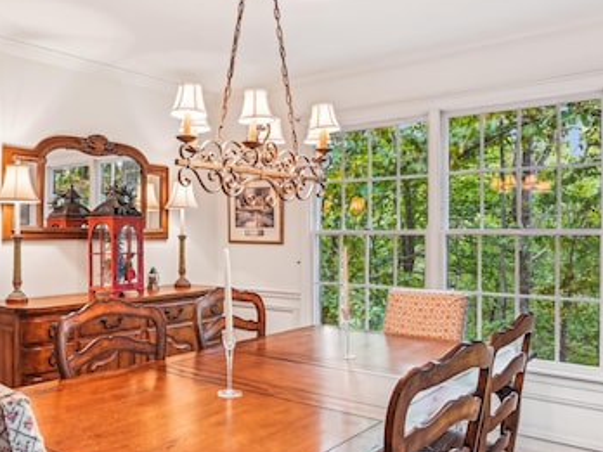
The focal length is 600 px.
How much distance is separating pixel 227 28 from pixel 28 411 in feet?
9.67

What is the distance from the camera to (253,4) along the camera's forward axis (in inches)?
127

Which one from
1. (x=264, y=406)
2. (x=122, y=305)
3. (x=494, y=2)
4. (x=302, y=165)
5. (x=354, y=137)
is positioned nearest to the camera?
(x=264, y=406)

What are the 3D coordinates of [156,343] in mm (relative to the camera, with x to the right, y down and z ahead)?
(-618, 503, 2483)

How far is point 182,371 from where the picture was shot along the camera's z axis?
7.33ft

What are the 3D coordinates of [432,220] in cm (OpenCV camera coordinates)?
(85, -3, 416)

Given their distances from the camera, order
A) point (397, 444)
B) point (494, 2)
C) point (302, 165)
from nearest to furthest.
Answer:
point (397, 444) → point (302, 165) → point (494, 2)

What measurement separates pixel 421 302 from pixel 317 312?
137 centimetres

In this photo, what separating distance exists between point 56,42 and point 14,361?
1.97 metres

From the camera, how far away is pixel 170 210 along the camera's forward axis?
15.4ft

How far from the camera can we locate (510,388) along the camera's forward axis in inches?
86.0

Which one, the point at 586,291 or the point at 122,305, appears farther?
the point at 586,291

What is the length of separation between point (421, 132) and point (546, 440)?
2075mm

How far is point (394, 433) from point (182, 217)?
11.1 feet

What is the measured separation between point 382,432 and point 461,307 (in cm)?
165

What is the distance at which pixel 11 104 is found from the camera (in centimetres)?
360

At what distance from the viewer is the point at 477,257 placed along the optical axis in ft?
13.3

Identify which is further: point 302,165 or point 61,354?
point 302,165

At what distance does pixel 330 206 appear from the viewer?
15.2ft

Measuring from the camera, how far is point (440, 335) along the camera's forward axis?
322 centimetres

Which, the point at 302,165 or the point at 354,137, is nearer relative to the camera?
the point at 302,165

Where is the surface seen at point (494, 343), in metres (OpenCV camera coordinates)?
(0.57, 0.36, 1.87)

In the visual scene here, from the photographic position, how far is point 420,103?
4.18 m
